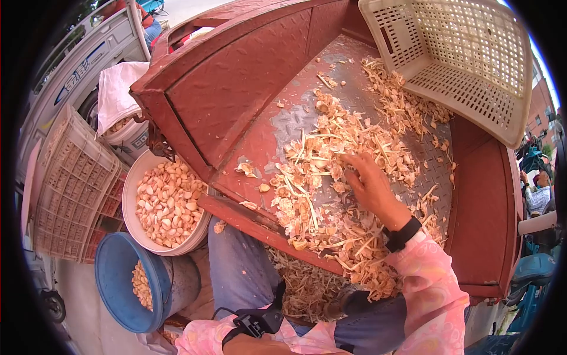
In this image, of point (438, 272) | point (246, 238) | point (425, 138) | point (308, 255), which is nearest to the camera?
point (438, 272)

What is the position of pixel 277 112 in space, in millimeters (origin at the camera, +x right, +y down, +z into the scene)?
(-34, -165, 407)

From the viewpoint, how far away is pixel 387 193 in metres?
0.279

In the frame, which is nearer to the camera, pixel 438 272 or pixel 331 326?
pixel 438 272

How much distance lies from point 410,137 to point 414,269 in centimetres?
40.6

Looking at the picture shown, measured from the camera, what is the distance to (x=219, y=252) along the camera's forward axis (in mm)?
352

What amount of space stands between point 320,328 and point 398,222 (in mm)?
283

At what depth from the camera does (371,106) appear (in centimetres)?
47.4

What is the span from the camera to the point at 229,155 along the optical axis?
1.147ft

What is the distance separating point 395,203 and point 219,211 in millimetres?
311

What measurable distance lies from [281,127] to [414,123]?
428 millimetres

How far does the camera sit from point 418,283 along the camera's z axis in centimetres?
20.5

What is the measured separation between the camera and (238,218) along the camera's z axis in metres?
0.312

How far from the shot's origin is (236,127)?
0.325 m

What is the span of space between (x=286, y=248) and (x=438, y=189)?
46.5 centimetres

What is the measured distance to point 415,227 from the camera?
240 mm

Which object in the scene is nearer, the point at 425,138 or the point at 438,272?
the point at 438,272

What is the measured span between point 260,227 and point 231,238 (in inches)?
3.89

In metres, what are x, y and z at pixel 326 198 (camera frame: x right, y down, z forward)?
(0.069, 0.032, 0.358)

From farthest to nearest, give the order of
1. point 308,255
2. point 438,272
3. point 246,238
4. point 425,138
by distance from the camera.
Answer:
point 425,138, point 246,238, point 308,255, point 438,272

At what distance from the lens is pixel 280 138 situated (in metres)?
0.387

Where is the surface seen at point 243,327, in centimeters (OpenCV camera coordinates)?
(-6.3, 18.8, 17.2)
